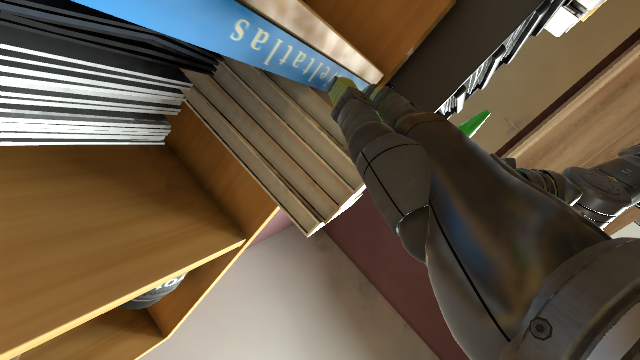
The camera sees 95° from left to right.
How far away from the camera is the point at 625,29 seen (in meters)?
1.91

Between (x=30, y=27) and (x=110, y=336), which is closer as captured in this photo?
(x=30, y=27)

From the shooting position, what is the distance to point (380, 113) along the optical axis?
16.8cm

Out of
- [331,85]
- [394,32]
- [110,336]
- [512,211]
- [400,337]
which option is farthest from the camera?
[400,337]

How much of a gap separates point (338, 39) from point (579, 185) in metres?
0.31

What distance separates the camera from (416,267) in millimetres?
2897

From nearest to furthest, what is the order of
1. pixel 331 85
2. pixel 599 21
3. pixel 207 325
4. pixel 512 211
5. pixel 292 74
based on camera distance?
1. pixel 512 211
2. pixel 331 85
3. pixel 292 74
4. pixel 207 325
5. pixel 599 21

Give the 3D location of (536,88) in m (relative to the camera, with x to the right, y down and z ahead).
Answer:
(1.564, -0.661, 2.118)

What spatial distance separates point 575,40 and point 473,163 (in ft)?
8.83

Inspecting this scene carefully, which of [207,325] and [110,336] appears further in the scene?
[207,325]

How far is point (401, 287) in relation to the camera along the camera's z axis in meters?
2.99

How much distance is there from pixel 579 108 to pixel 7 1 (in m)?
2.41

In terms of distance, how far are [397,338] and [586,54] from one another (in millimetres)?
2672

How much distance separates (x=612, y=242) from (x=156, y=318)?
27.57 inches

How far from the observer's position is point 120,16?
0.10 meters

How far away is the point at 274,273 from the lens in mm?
2323

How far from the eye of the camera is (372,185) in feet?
0.37

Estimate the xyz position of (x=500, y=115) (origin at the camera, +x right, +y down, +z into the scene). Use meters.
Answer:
(1.368, -0.489, 2.222)

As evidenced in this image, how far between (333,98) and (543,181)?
289 millimetres

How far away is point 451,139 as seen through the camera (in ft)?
0.35

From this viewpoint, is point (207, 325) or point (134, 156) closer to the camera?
point (134, 156)

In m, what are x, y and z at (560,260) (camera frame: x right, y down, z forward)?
(0.052, 0.017, 0.064)

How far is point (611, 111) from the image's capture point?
1.73 metres
